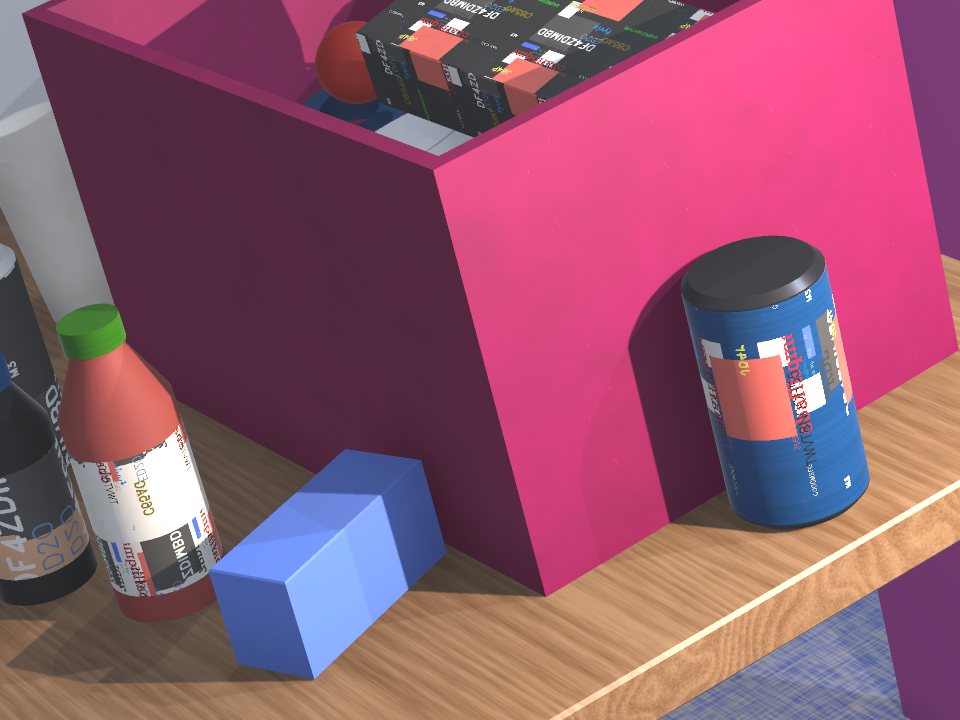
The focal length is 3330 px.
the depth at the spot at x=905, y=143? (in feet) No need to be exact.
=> 5
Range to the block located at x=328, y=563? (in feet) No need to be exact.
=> 5
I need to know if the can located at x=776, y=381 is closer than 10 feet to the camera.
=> yep
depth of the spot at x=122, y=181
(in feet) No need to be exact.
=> 6
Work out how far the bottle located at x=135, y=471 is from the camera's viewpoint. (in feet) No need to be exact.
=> 5
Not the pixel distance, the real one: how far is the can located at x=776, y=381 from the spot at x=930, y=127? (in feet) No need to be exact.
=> 3
